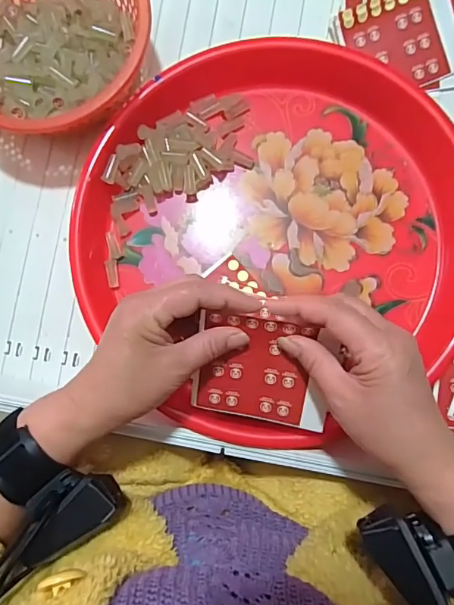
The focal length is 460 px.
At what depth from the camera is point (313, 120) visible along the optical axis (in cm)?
42.4

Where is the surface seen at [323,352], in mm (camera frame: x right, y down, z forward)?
(61, 33, 299)

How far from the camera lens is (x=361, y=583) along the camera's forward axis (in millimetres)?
310

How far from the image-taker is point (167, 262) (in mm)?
407

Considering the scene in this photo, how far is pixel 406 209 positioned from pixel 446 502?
24.7 centimetres

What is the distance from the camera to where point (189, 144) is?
408 mm

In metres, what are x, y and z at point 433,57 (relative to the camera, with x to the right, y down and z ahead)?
(0.182, -0.217, 0.427)

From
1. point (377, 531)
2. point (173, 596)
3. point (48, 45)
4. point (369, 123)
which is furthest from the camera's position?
point (369, 123)

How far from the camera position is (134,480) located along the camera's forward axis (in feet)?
1.224

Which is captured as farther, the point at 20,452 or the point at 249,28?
the point at 249,28

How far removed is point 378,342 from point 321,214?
174 mm

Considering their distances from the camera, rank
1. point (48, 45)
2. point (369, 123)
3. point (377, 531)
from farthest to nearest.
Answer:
point (369, 123), point (48, 45), point (377, 531)

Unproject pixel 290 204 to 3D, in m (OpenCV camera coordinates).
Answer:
(0.055, -0.087, 0.414)

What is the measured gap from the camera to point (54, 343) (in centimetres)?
40.6

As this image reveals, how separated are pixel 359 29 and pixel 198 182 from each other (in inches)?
7.87

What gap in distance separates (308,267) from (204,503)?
214 mm

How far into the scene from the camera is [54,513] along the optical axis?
278 mm

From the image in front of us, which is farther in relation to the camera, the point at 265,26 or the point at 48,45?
the point at 265,26

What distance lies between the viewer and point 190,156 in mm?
405

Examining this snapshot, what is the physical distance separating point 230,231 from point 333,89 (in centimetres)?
16.0

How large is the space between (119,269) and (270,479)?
0.231m

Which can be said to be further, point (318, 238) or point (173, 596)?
point (318, 238)

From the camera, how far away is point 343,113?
0.425m
